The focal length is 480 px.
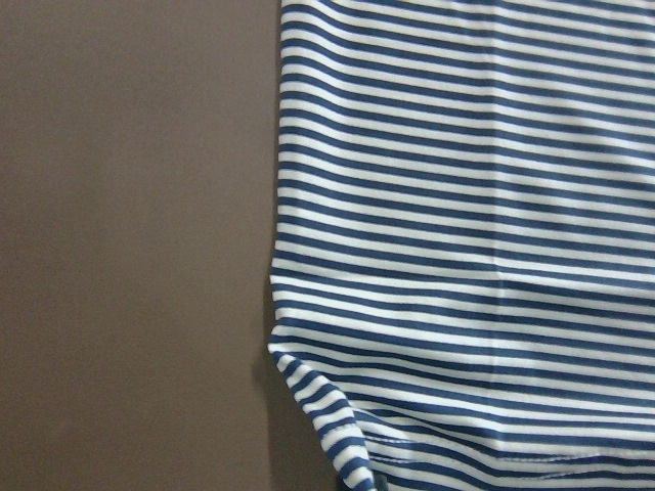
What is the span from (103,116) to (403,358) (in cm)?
13.6

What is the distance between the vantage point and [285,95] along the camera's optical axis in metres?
0.17

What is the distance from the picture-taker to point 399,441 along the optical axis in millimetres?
165

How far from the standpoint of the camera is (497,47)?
179 millimetres

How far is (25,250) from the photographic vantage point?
0.541ft

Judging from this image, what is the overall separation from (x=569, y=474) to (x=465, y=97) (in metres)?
0.14

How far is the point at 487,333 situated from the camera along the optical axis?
17.0cm

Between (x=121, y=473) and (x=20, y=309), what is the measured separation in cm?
6.6

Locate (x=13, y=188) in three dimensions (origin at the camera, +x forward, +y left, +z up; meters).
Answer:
(0.166, 0.110, 0.021)

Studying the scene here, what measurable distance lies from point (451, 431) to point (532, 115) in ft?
0.39

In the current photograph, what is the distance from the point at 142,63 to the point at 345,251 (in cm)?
9.9

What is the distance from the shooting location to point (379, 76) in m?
0.18

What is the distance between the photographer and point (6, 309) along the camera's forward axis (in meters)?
0.16

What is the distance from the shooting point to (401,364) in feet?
0.55

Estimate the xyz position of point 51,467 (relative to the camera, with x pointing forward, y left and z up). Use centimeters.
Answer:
(16.1, 9.4, -7.5)

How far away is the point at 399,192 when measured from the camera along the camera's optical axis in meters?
0.17

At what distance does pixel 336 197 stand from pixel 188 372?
3.16 inches

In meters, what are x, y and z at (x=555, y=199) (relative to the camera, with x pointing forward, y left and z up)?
(0.176, -0.084, 0.018)
